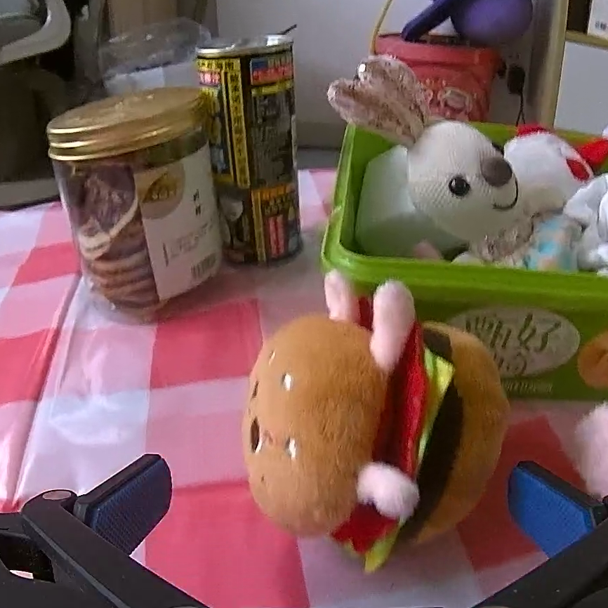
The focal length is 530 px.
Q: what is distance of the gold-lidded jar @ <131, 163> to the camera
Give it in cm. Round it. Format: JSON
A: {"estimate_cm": 21}
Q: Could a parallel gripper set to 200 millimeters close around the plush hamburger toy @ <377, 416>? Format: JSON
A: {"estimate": true}
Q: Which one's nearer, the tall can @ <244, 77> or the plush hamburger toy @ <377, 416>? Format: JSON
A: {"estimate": "plush hamburger toy"}
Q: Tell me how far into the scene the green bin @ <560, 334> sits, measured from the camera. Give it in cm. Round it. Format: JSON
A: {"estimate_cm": 19}
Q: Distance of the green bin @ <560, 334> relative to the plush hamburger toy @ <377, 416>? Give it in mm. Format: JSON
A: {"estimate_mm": 101}
